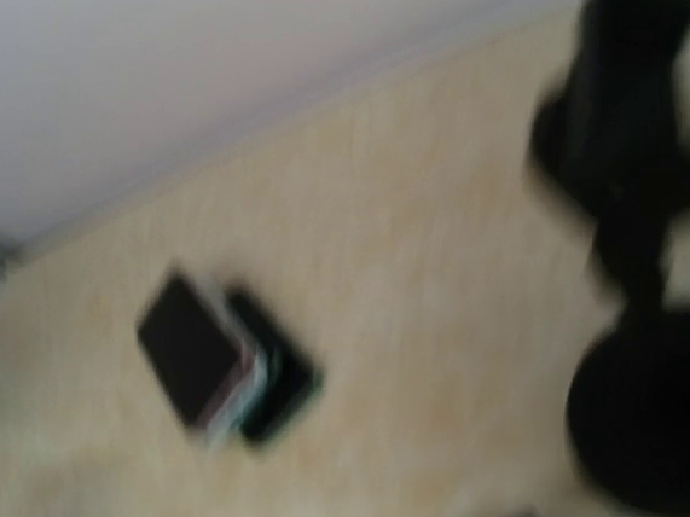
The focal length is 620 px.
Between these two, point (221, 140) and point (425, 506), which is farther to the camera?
point (221, 140)

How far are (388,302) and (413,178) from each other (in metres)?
0.110

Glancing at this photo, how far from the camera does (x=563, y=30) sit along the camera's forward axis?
46.9 cm

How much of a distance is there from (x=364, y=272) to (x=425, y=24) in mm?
260

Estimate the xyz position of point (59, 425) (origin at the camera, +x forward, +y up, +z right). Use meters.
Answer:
(0.544, -0.159, -0.271)

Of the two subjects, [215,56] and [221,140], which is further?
[221,140]

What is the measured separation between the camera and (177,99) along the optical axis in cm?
64.1

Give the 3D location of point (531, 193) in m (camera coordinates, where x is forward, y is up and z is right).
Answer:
(0.394, 0.042, 0.122)

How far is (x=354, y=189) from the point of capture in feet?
1.633

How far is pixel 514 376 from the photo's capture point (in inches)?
12.92

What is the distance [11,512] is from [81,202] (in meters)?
0.421

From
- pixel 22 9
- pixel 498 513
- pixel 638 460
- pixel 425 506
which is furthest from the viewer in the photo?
pixel 22 9

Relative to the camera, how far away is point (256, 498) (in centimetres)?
37.4

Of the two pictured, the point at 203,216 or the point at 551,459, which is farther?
the point at 203,216

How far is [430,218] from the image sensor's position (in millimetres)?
433

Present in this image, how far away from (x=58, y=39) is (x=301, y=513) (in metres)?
0.522

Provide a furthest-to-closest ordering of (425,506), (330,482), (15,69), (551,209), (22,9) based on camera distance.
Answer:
1. (15,69)
2. (22,9)
3. (551,209)
4. (330,482)
5. (425,506)

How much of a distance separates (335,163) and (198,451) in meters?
0.264

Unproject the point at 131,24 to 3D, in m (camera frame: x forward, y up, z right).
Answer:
(0.569, 0.231, -0.212)

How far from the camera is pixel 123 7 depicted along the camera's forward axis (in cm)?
55.4

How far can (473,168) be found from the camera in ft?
1.435

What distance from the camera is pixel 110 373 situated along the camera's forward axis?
0.544 metres

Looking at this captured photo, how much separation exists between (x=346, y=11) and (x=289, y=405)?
14.12 inches
